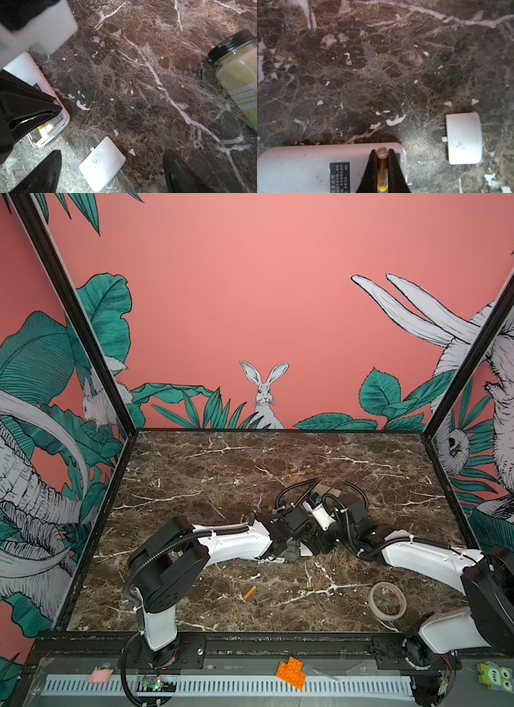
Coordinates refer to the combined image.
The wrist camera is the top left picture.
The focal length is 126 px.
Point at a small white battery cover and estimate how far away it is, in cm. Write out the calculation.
Position in the image: (102, 164)
Edge pixels: (84, 178), (119, 150)
Size in the image = √((119 - 84)² + (178 - 150)²) = 45 px
Actual size ≈ 5.0 cm
Depth = focal length × actual size / size in the image = 126 × 5.0 / 45 = 14.0 cm
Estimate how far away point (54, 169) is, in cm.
8.2
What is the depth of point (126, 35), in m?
0.200
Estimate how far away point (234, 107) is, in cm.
15.1
